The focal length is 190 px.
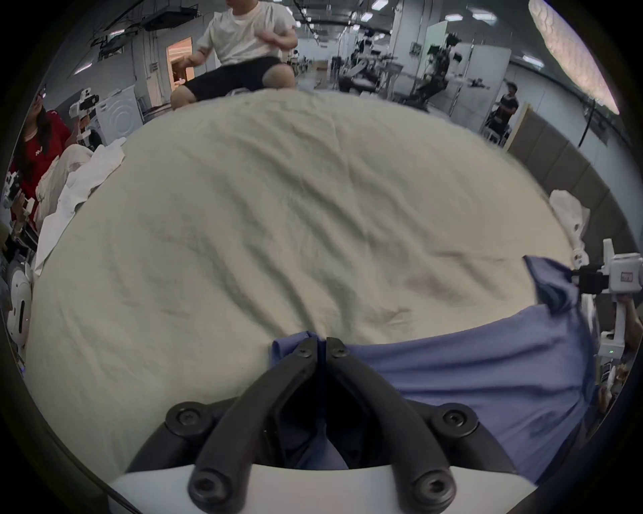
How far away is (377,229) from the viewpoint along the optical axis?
6.06 inches

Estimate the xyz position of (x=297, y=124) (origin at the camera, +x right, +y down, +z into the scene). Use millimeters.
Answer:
(-41, -223, 267)

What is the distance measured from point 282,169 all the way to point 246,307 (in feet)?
0.475

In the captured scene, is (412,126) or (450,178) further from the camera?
(412,126)

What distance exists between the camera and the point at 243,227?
0.143 metres

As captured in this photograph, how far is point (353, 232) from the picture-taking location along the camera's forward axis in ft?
0.495

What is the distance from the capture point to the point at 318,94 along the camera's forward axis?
0.458 metres

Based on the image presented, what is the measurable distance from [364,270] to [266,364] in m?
0.094

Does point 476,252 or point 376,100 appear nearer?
point 476,252

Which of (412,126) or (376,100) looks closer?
(412,126)

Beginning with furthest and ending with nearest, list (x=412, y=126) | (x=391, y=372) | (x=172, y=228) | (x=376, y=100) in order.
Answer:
(x=376, y=100), (x=412, y=126), (x=172, y=228), (x=391, y=372)

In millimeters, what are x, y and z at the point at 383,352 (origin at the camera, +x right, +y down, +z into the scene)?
(41, 63, 111)

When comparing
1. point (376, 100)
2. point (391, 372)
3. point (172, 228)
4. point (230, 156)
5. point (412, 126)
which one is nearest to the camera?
point (391, 372)

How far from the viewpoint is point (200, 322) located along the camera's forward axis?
0.353 ft

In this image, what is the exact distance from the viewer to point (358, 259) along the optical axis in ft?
0.460

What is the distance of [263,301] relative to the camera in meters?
0.119

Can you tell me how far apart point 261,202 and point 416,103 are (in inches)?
101.26

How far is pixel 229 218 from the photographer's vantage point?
14.6 cm

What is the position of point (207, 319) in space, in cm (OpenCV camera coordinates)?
(-7.8, 4.2, 11.0)

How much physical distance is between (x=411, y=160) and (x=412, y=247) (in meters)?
0.172

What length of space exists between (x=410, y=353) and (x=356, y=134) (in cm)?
30.8

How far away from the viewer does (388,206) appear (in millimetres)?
171
